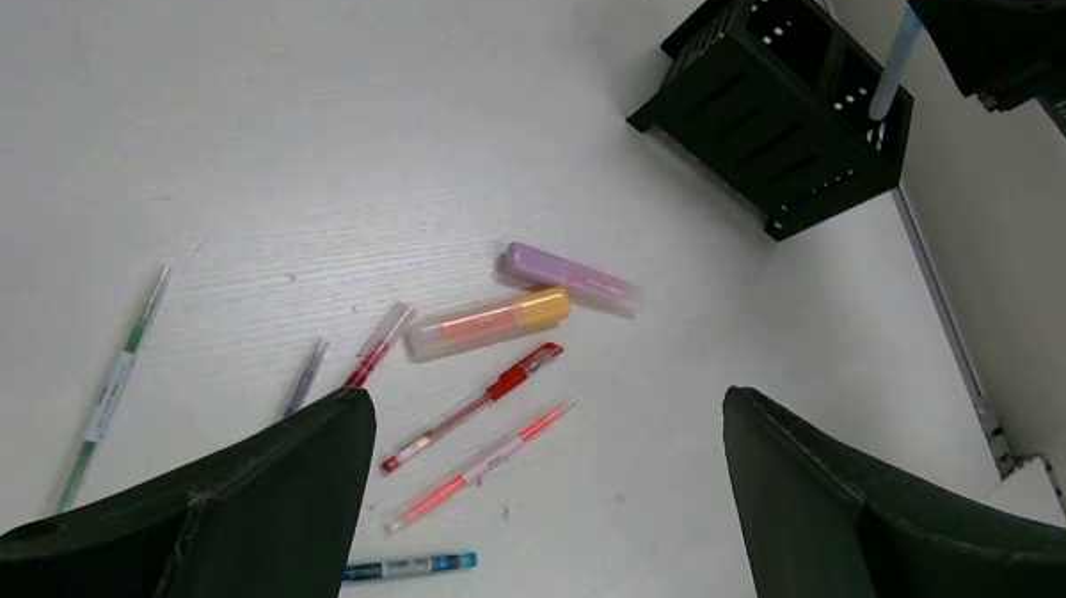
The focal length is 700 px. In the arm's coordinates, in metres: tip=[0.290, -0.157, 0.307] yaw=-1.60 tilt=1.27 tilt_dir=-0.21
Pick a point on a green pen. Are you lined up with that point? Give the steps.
Green pen: at (114, 385)
Where the gripper would land if lowered vertically: (309, 501)
Error right in the image ≈ -0.105 m
Error up in the image ≈ 0.054 m
Image right, in the arm's axes = (cos(yaw), sin(yaw)) = (cos(-1.60), sin(-1.60)) = (-0.029, -1.000)
Image up, in the arm's axes = (-sin(yaw), cos(yaw)) = (1.000, -0.029)
Move = error right × image right + error up × image up = -0.105 × (-0.029, -1.000) + 0.054 × (1.000, -0.029) = (0.057, 0.103) m
Goal = tip + move = (0.290, -0.157) + (0.057, 0.103) = (0.347, -0.054) m
Distance to move = √(0.057² + 0.103²) = 0.118 m
Lined up (within 0.02 m)? 0.118 ≥ 0.02, so no
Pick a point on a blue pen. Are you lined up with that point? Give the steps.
Blue pen: at (413, 566)
Where the gripper would land if lowered vertically: (309, 501)
Error right in the image ≈ 0.061 m
Error up in the image ≈ -0.035 m
Image right, in the arm's axes = (cos(yaw), sin(yaw)) = (cos(-1.60), sin(-1.60)) = (-0.029, -1.000)
Image up, in the arm's axes = (-sin(yaw), cos(yaw)) = (1.000, -0.029)
Move = error right × image right + error up × image up = 0.061 × (-0.029, -1.000) + (-0.035) × (1.000, -0.029) = (-0.037, -0.060) m
Goal = tip + move = (0.290, -0.157) + (-0.037, -0.060) = (0.253, -0.217) m
Distance to move = √((-0.037)² + (-0.060)²) = 0.070 m
Lined up (within 0.02 m)? 0.070 ≥ 0.02, so no
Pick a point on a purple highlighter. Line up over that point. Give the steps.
Purple highlighter: at (569, 279)
Where the gripper would land if lowered vertically: (309, 501)
Error right in the image ≈ 0.162 m
Error up in the image ≈ 0.163 m
Image right, in the arm's axes = (cos(yaw), sin(yaw)) = (cos(-1.60), sin(-1.60)) = (-0.029, -1.000)
Image up, in the arm's axes = (-sin(yaw), cos(yaw)) = (1.000, -0.029)
Move = error right × image right + error up × image up = 0.162 × (-0.029, -1.000) + 0.163 × (1.000, -0.029) = (0.158, -0.167) m
Goal = tip + move = (0.290, -0.157) + (0.158, -0.167) = (0.448, -0.324) m
Distance to move = √(0.158² + (-0.167)²) = 0.230 m
Lined up before moving (within 0.02 m)? 0.230 ≥ 0.02, so no
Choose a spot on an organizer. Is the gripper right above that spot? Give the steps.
Organizer: at (766, 93)
Where the gripper would land if lowered vertically: (309, 501)
Error right in the image ≈ 0.272 m
Error up in the image ≈ 0.296 m
Image right, in the arm's axes = (cos(yaw), sin(yaw)) = (cos(-1.60), sin(-1.60)) = (-0.029, -1.000)
Image up, in the arm's axes = (-sin(yaw), cos(yaw)) = (1.000, -0.029)
Move = error right × image right + error up × image up = 0.272 × (-0.029, -1.000) + 0.296 × (1.000, -0.029) = (0.288, -0.281) m
Goal = tip + move = (0.290, -0.157) + (0.288, -0.281) = (0.578, -0.438) m
Distance to move = √(0.288² + (-0.281)²) = 0.402 m
Lined up (within 0.02 m)? 0.402 ≥ 0.02, so no
